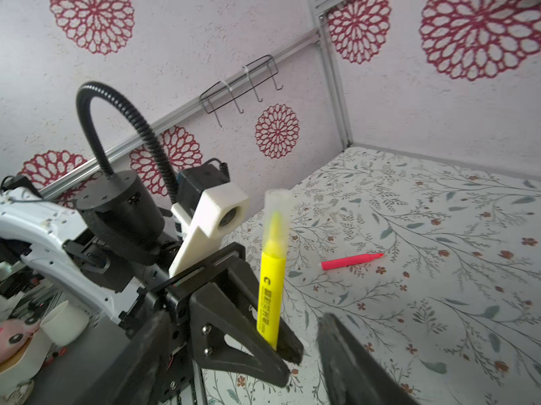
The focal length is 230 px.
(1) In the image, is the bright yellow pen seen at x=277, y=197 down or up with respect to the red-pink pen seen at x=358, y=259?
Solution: Up
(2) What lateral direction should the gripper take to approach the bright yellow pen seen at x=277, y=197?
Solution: Right
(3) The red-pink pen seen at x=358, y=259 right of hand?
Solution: Yes
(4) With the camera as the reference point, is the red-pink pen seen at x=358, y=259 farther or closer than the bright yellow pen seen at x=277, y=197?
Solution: Farther
